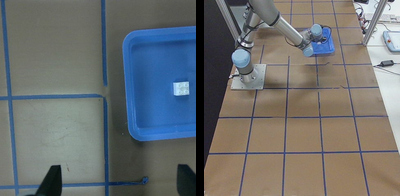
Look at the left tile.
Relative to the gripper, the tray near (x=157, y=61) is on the right.
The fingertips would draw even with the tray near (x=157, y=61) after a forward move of 33.4 cm.
